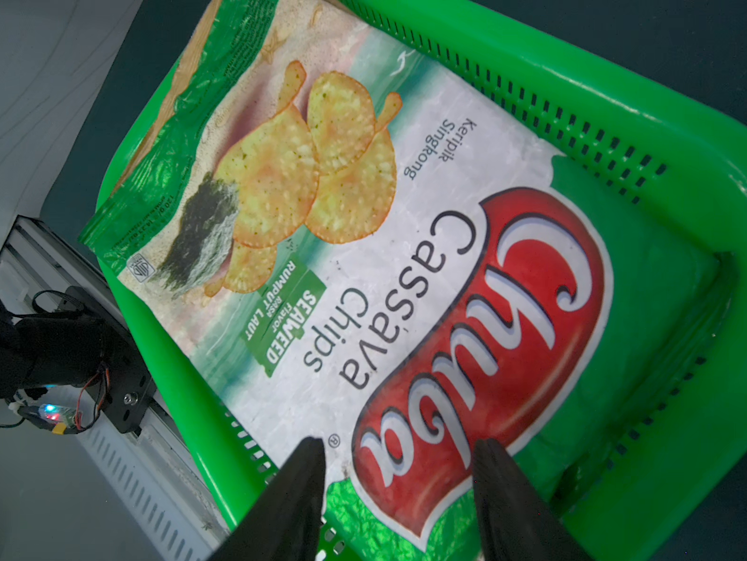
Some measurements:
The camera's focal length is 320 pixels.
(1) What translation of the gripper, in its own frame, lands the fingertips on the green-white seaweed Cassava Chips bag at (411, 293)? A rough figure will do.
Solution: 1 centimetre right, 2 centimetres up and 6 centimetres forward
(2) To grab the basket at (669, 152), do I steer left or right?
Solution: Right
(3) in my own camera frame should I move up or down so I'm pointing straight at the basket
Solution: Up
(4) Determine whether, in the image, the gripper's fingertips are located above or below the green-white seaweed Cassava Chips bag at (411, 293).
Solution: Below
